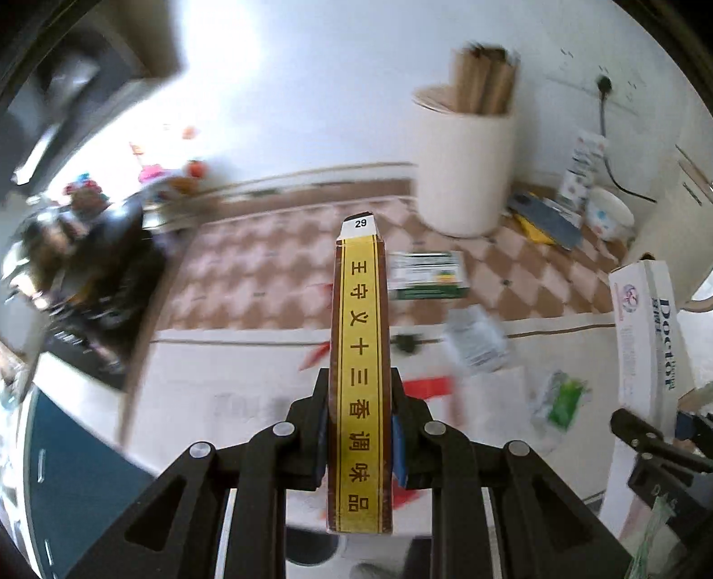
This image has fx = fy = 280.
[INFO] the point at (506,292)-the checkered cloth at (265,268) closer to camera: the point at (506,292)
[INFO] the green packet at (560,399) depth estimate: 230mm
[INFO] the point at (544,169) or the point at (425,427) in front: the point at (425,427)
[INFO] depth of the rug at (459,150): no rug in this image
